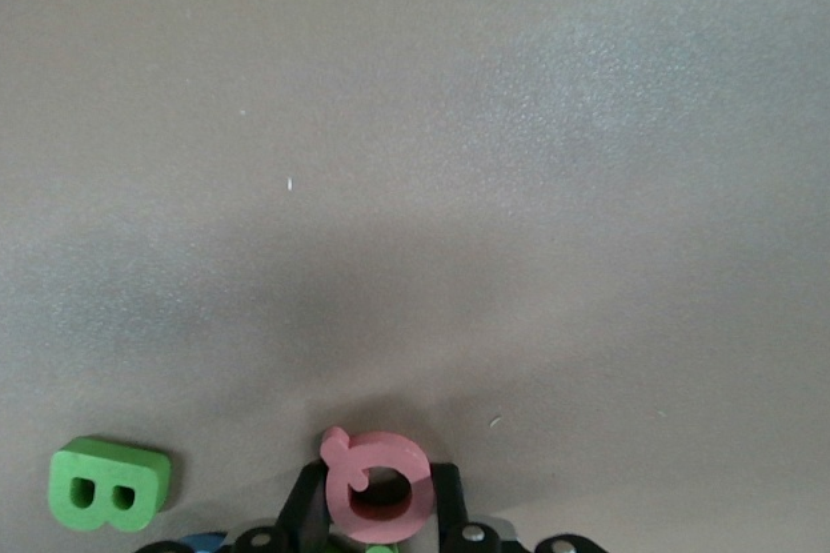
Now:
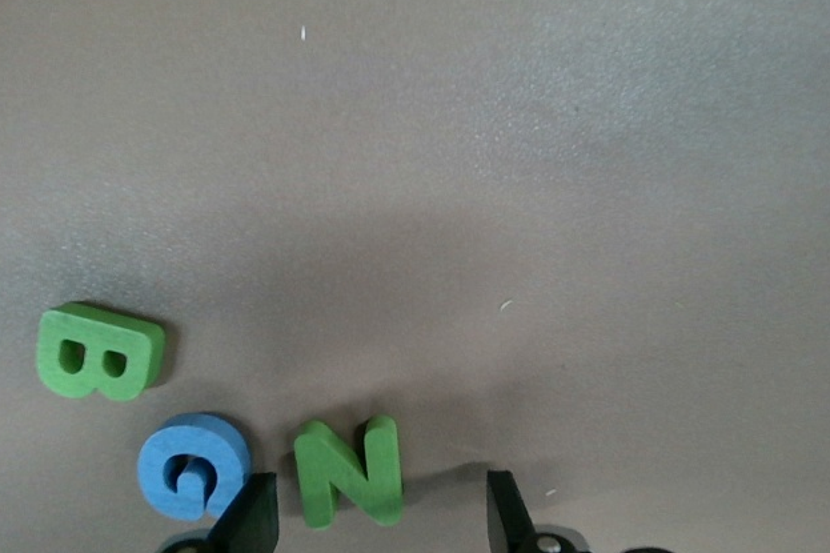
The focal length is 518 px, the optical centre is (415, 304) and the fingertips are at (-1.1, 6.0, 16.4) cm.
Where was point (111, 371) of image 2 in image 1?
[120, 504]
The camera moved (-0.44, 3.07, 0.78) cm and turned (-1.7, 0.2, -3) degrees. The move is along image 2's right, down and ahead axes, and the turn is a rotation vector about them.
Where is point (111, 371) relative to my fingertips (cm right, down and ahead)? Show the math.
In image 1: (120, 504)
Lens distortion: small
Without the rotation = (120, 504) rotated by (1.7, -0.2, 3) degrees = (111, 471)
Parallax in y = 471 - 371 = 100 px
Pixels from centre = 471 - 304 = 167 px
Depth = (focal length × move down - pixels from centre × move ahead) / parallax = (518 × 3.07 - 167 × 0.78) / 100 = (1590.26 - 130.26) / 100 = 1460 / 100 = 14.6 cm
Right of the camera = (x - centre x) × depth / focal length = (111 - 415) × 14.6 / 518 = -8.6 cm
Down from the camera = (y - centre y) × depth / focal length = (371 - 304) × 14.6 / 518 = 1.9 cm
From the fingertips = (right, down, depth) - fingertips = (-8.6, 1.9, 14.6) - (-1.1, 6.0, 16.4) = (-7.5, -4.1, -1.8) cm
Would the fingertips close on that exact spot? no
